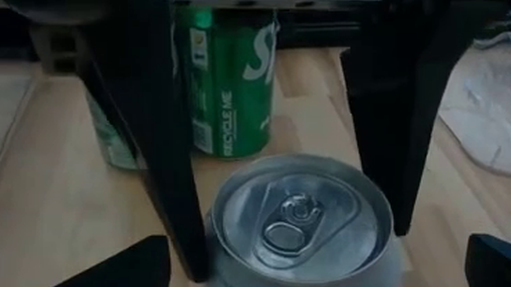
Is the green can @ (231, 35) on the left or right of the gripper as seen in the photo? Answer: Left
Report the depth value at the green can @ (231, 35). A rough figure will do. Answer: ~11 in
